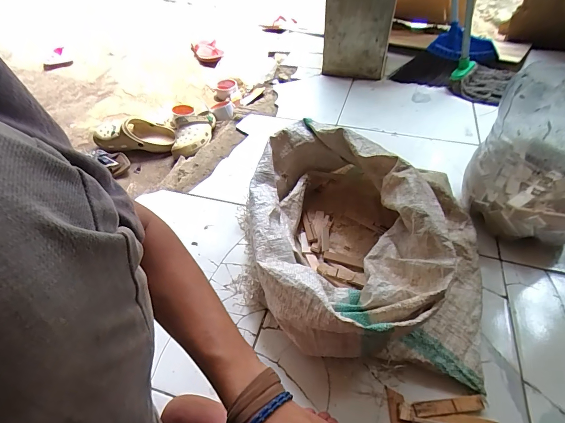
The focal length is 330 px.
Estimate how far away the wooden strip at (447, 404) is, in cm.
46.1
